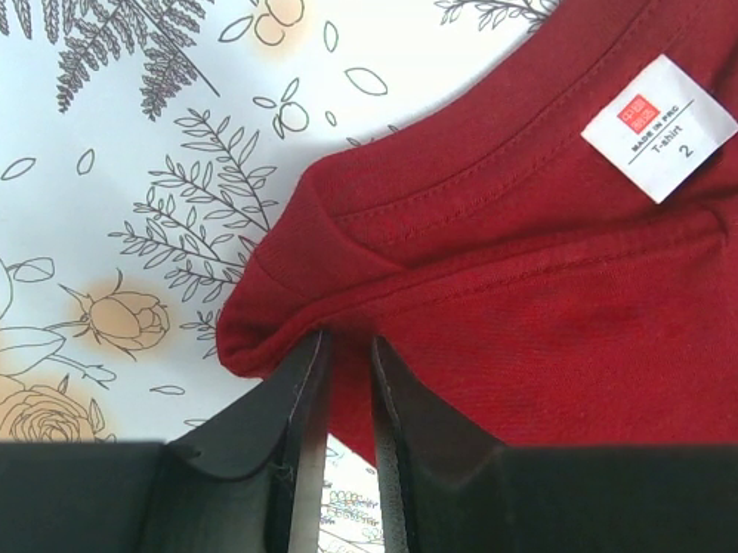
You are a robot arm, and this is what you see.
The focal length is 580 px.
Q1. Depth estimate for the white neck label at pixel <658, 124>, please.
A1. Roughly 13.9 centimeters.

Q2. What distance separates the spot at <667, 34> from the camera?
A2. Roughly 13.7 centimeters.

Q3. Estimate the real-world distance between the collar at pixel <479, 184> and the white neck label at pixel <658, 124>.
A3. Roughly 4.5 centimeters.

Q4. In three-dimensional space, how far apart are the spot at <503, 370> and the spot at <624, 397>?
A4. Roughly 3.8 centimeters.

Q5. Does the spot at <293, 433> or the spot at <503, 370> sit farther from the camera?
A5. The spot at <503, 370>.

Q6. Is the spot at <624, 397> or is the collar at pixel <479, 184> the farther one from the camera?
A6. The spot at <624, 397>.

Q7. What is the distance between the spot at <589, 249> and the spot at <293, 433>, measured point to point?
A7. Roughly 9.5 centimeters.

